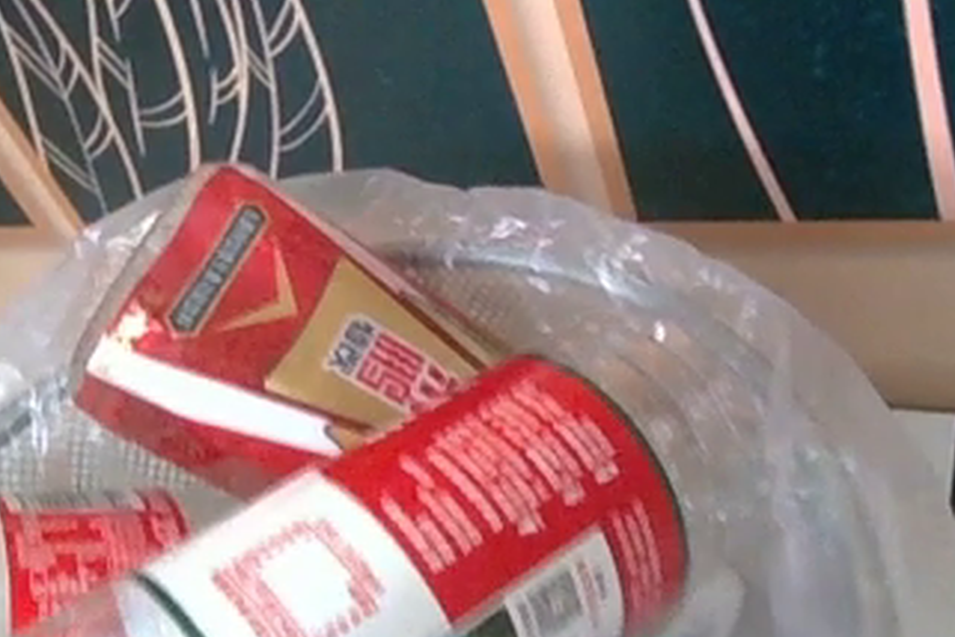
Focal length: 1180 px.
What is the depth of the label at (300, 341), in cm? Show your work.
Physical span ≈ 6.8 cm
Endpoints: (208, 478), (363, 249)
Apparent span = √((363 - 208)² + (478 - 249)²) = 277 px
Distance from the camera = focal length × physical span / apparent span = 1180 × 6.8 / 277 = 29.0 cm
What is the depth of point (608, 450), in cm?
22.3
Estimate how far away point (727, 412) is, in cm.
27.0
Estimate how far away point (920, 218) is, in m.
0.517
